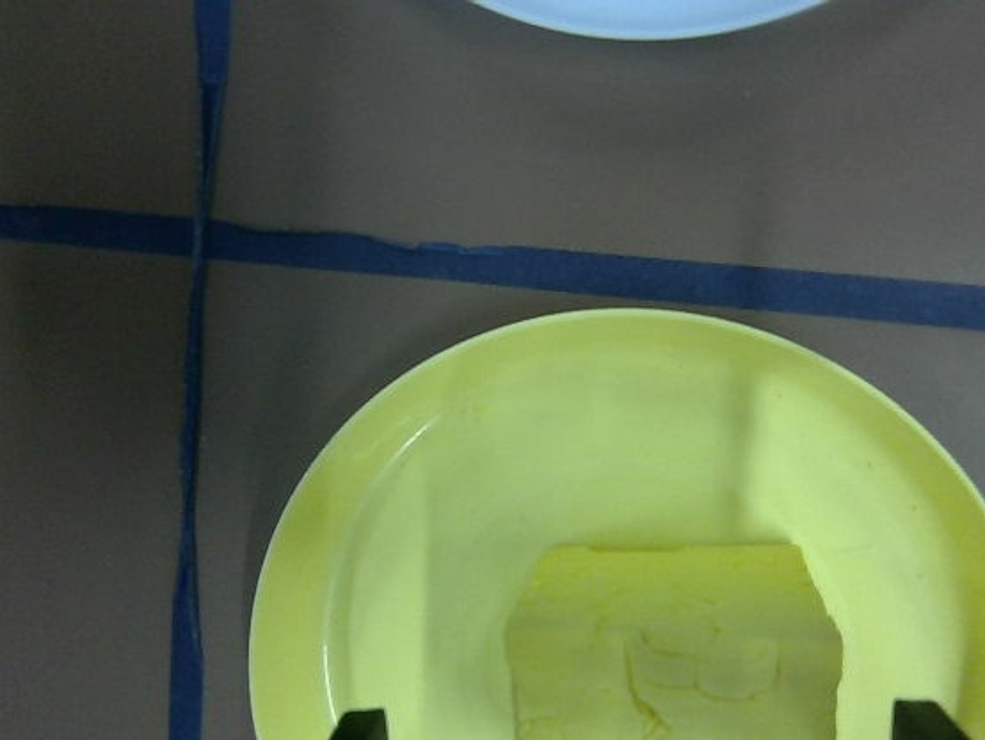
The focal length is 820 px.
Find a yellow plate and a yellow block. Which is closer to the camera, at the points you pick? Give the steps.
Yellow plate: at (392, 534), depth ~ 22.1 cm
Yellow block: at (674, 692), depth ~ 16.7 cm
Comparison: 16.7 < 22.1
Closer: yellow block
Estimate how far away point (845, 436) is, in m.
0.202
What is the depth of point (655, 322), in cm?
20.0
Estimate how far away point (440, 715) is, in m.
0.226
